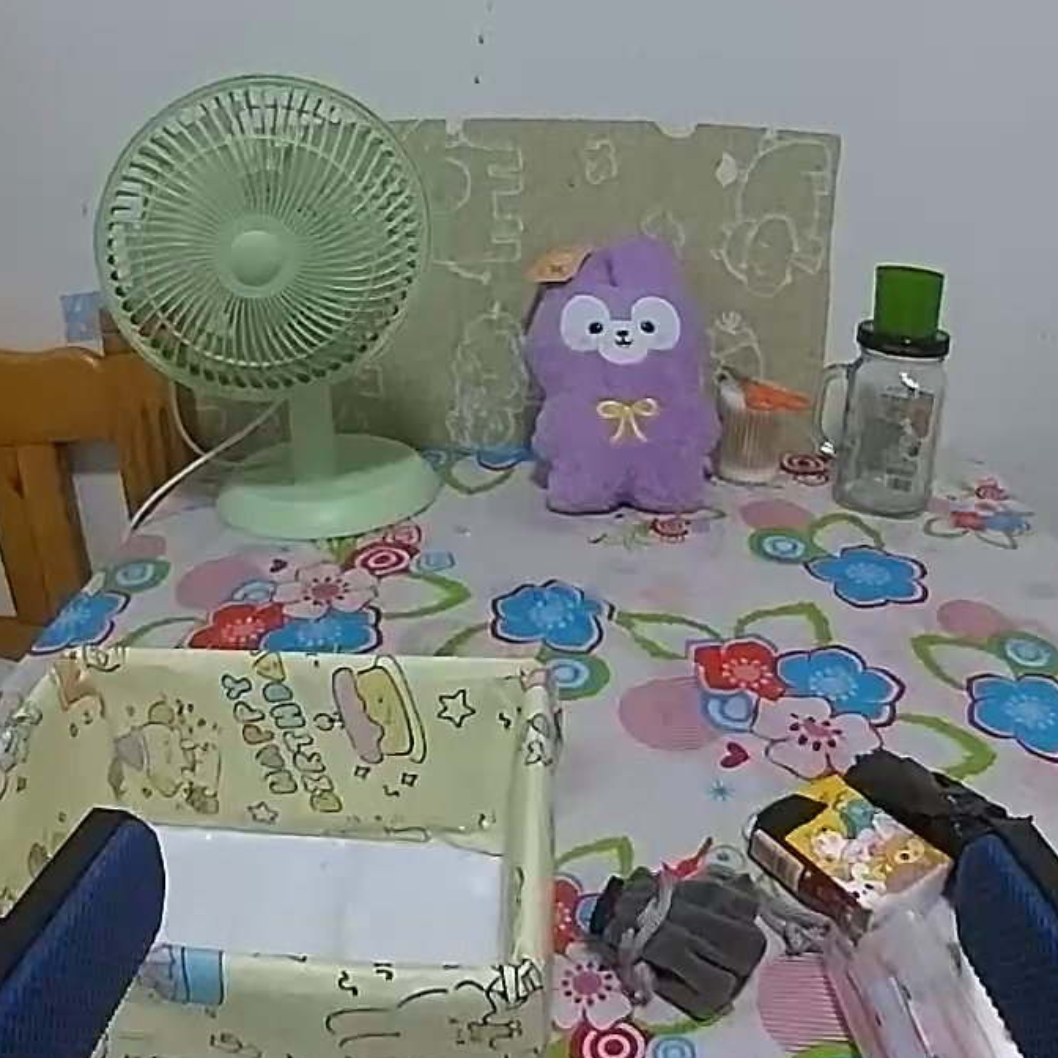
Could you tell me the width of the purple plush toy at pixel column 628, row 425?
~5.0 inches.
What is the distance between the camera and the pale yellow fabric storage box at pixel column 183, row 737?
~14.5 inches.
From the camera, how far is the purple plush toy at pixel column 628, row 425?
~27.6 inches.
